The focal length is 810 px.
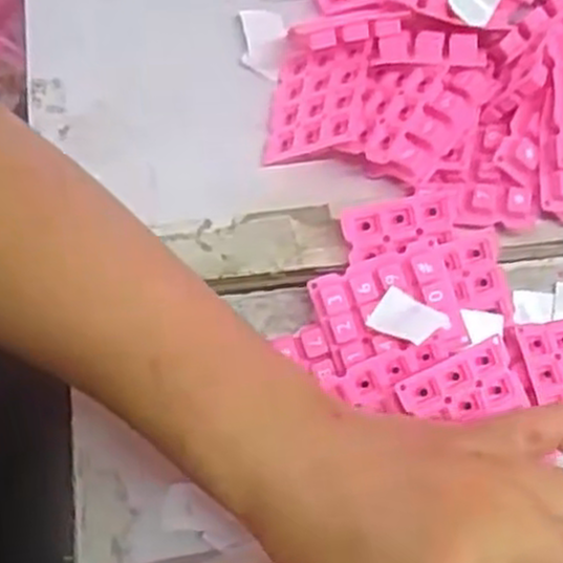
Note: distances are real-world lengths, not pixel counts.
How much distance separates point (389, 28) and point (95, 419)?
217 millimetres

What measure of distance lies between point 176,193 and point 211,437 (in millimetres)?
160

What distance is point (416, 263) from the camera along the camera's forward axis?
1.146 feet

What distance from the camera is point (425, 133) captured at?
0.363 meters

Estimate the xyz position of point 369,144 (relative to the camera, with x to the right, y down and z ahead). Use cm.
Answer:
(3.9, -5.9, 36.6)

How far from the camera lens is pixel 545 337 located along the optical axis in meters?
0.353

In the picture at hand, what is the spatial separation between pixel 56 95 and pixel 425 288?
0.206 meters

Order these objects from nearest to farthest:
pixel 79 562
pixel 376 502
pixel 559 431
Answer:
pixel 376 502
pixel 559 431
pixel 79 562

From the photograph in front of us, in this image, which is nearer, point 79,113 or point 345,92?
point 345,92

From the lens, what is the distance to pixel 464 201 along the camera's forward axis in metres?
0.367

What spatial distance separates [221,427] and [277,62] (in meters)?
0.217

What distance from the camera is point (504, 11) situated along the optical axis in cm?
36.7

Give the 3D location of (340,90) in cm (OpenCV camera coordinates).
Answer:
(2.8, -8.4, 38.3)

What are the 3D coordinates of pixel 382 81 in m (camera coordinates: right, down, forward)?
(0.046, -0.088, 0.378)

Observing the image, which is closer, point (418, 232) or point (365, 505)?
point (365, 505)

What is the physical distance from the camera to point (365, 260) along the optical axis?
1.182 feet

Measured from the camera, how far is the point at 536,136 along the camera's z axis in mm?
355

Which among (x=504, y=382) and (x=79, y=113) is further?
(x=79, y=113)

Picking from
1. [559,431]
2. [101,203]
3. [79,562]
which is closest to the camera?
[559,431]

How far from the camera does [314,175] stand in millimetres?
396

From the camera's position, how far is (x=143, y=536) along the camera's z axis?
35.0 centimetres

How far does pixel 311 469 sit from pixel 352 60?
0.205 meters

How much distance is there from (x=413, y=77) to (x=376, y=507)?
0.204m
